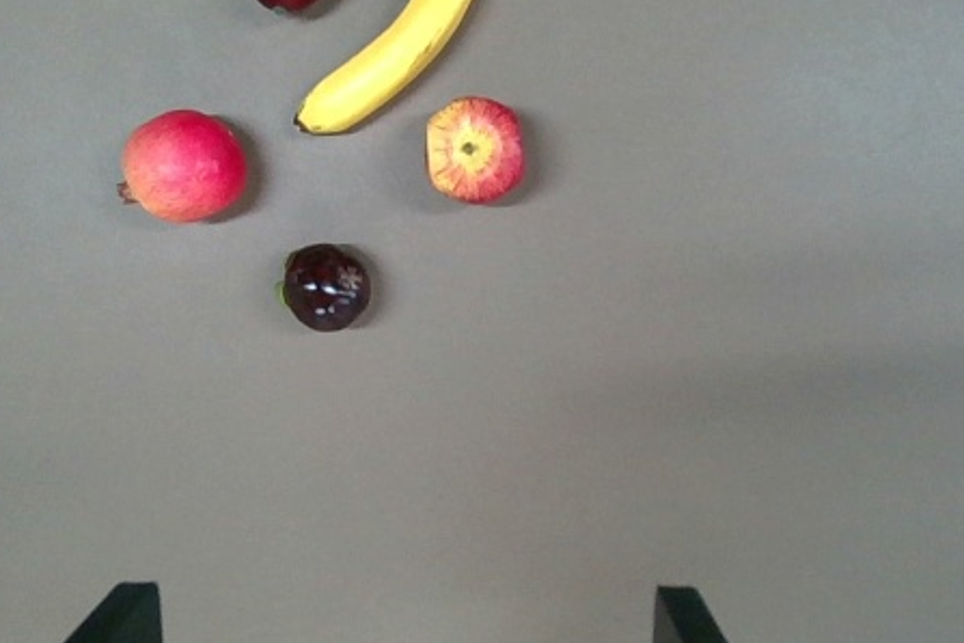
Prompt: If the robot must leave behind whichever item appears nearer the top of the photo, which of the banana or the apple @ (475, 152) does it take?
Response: the apple

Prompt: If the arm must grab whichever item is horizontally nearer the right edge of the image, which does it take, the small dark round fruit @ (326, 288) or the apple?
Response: the apple

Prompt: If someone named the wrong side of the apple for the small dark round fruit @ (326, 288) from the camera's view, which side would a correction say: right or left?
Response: left

